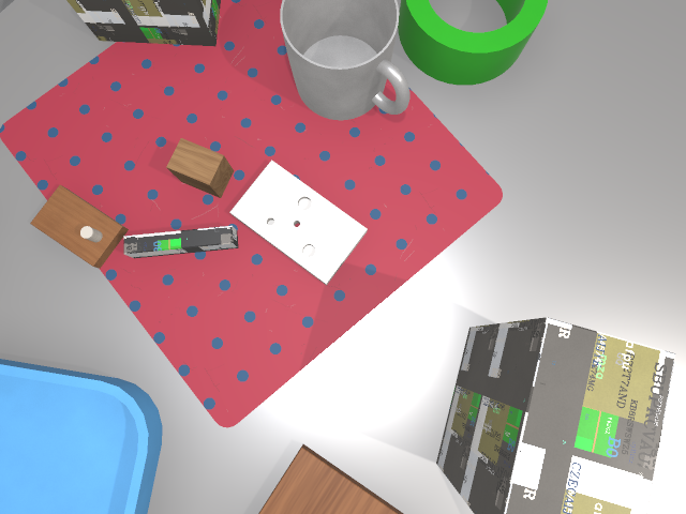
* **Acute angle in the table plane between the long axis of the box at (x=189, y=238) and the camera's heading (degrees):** 86
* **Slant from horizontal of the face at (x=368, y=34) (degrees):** 87
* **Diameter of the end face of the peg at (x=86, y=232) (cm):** 0.9
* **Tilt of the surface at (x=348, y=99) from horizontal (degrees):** 88
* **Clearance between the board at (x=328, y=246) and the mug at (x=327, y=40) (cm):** 5.4
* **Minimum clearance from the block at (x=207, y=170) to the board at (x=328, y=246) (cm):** 1.6
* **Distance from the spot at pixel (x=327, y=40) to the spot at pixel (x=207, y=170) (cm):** 15.4
